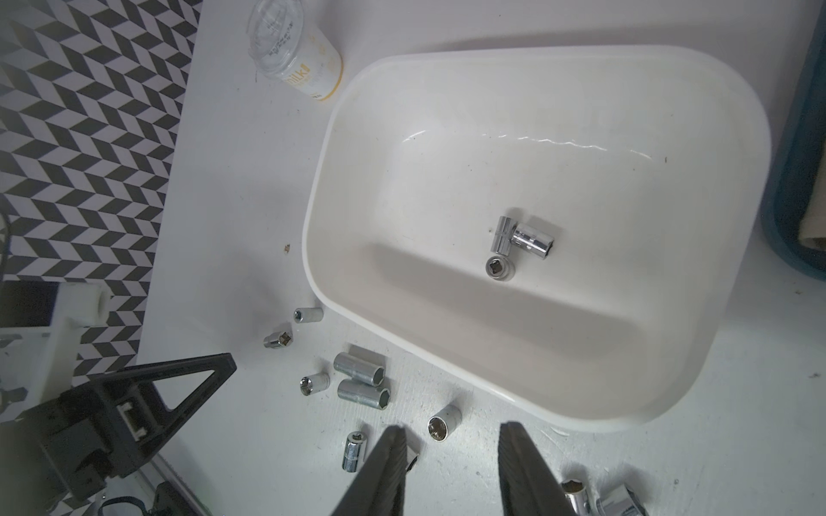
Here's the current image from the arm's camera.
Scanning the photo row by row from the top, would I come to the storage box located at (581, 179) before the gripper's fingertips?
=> yes
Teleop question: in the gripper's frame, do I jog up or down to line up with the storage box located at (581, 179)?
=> up
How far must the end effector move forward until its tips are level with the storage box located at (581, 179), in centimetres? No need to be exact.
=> roughly 13 cm
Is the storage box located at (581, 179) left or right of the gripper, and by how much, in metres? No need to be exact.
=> 0.10 m to the right
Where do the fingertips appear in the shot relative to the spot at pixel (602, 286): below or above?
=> below
